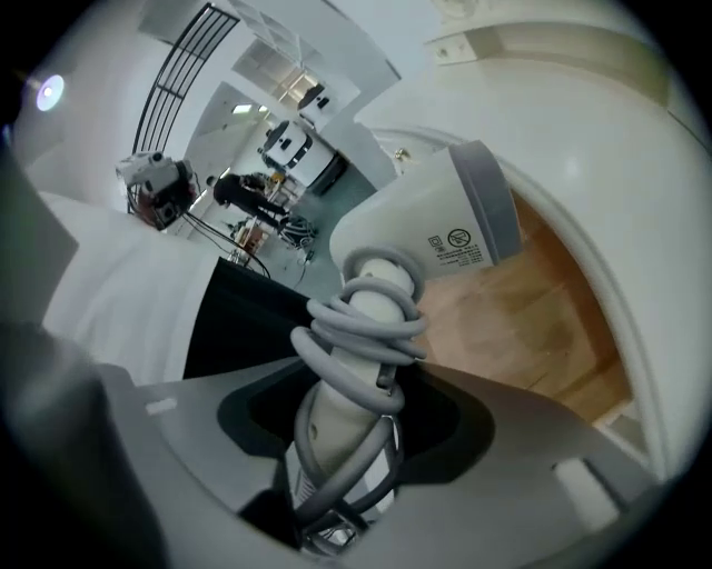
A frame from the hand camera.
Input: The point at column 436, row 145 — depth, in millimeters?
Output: 214 mm
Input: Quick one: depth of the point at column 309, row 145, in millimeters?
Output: 1788 mm
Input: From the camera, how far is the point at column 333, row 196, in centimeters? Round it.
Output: 206 cm
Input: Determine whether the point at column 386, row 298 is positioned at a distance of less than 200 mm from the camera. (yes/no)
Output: Yes
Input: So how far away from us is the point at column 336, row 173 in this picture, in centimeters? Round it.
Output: 211 cm
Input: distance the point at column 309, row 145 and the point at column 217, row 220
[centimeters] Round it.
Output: 345 cm
